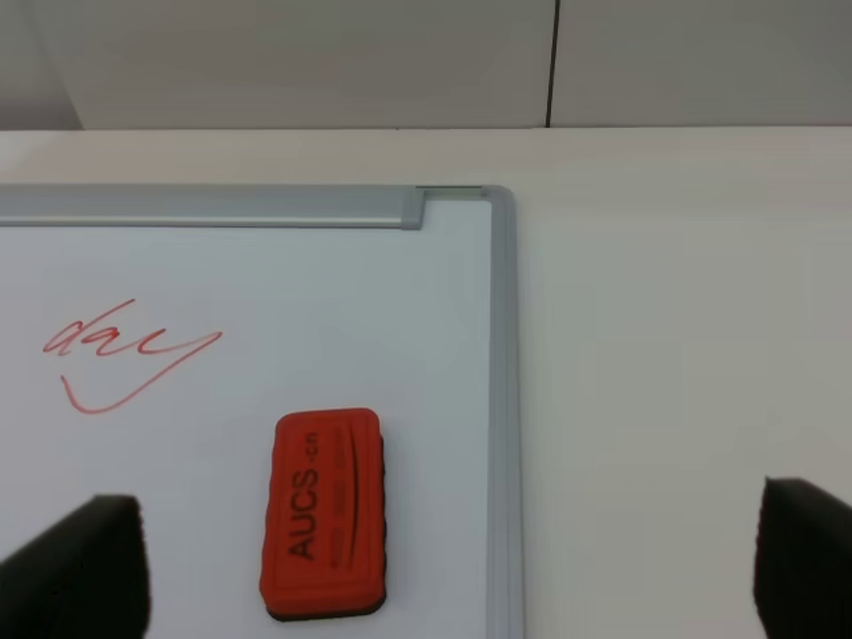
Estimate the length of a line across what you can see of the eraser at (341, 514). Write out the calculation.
Physical span ≈ 5.3 cm
Edges: (266, 514), (384, 514)
Apparent span = 384 − 266 = 118 px
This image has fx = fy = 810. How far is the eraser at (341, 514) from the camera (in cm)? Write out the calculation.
Distance = focal length × physical span / apparent span = 810 × 5.3 / 118 = 36.4 cm
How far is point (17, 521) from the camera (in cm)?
40.1
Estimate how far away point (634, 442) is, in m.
0.425
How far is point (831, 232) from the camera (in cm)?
53.6
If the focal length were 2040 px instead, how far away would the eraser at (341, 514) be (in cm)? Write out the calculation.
Distance = focal length × physical span / apparent span = 2040 × 5.3 / 118 = 91.6 cm
